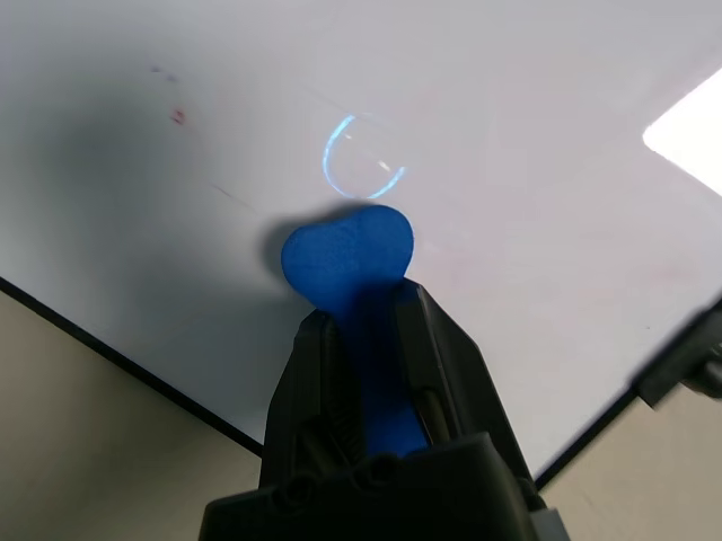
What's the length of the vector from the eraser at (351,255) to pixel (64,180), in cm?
9.8 centimetres.
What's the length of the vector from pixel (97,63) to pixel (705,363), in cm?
23.0 centimetres.
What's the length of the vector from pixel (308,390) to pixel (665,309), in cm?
13.6 centimetres.
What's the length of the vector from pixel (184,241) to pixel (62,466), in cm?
10.3 centimetres.
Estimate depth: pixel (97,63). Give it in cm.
13.2 centimetres.
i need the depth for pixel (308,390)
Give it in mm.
98 millimetres.
